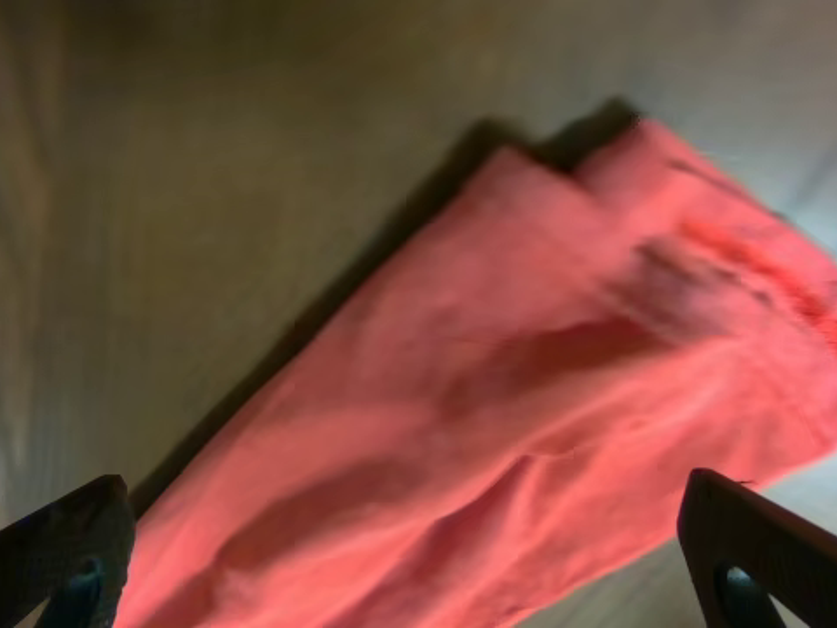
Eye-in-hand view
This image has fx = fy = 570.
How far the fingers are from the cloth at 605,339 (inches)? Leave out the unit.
4.7
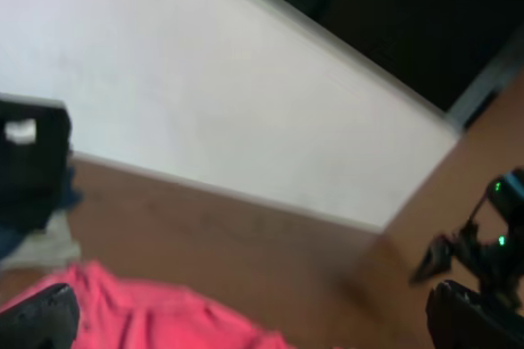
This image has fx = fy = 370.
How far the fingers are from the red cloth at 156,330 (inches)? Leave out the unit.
13.9
